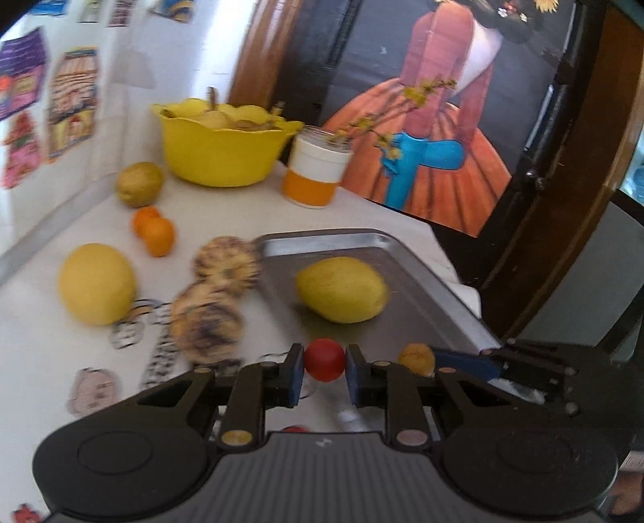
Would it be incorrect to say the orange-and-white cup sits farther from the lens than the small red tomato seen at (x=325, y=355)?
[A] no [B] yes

A

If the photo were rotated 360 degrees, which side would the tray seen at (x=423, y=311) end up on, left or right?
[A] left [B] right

B

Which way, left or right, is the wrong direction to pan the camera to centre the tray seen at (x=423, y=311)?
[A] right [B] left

B

